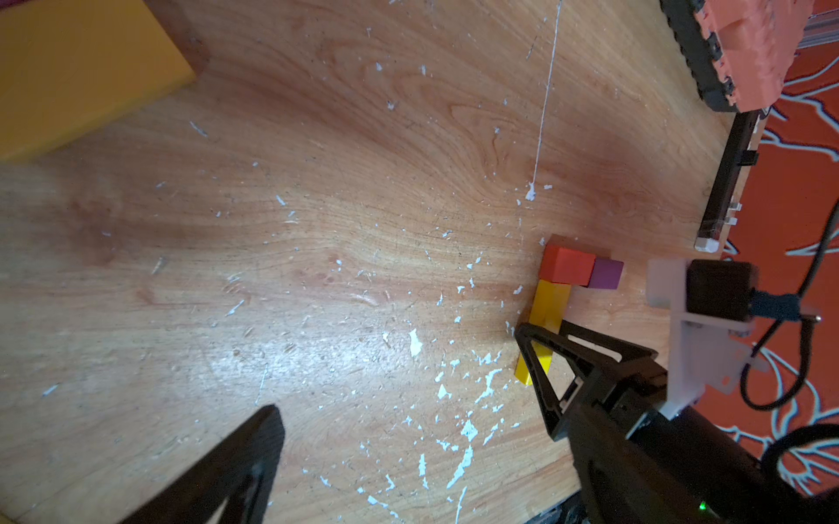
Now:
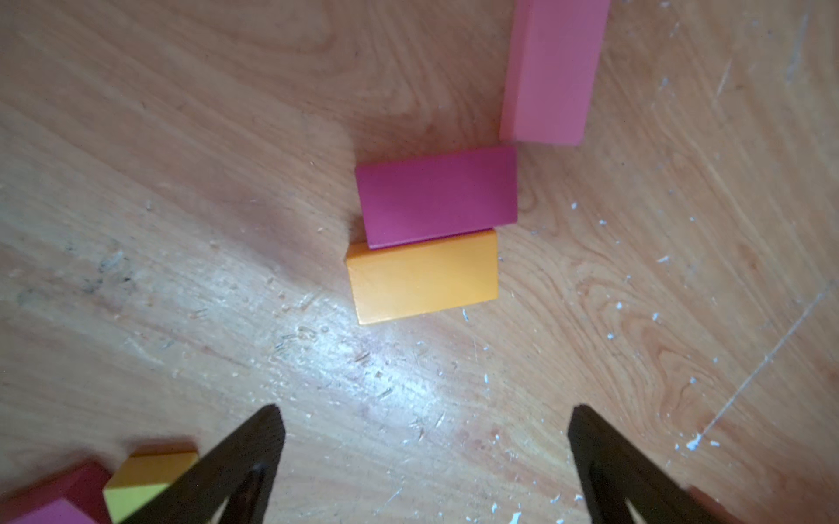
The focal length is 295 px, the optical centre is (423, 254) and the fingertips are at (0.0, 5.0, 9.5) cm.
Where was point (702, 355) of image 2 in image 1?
[491, 100]
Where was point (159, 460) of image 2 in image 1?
out of view
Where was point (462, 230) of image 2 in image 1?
out of view
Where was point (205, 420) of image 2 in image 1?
out of view
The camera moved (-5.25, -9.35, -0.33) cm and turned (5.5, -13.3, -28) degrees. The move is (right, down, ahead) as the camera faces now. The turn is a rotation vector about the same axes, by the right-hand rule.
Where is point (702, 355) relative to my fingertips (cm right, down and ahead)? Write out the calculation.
Match in image 1: (491, 100)
Lens distortion: small, but non-square pixels can throw off triangulation
Depth by eye ≈ 18.3 cm
Right of the camera ≈ 17.3 cm
Down from the camera ≈ 5.9 cm
From the fingertips = (right, down, depth) - fingertips = (17.3, 5.9, 18.3) - (0.0, 5.0, 9.5) = (17.3, 0.9, 8.8) cm
Between the fingers? no
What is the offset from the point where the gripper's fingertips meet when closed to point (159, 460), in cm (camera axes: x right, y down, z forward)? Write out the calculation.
Match in image 1: out of view, so can't triangulate
Depth by eye ≈ 13.4 cm
Right of the camera ≈ -12.1 cm
Down from the camera ≈ 8.8 cm
From the fingertips = (right, down, depth) - fingertips = (-12.1, 8.8, 13.4) - (0.0, 5.0, 9.5) = (-12.1, 3.8, 3.9) cm
Between the fingers? no
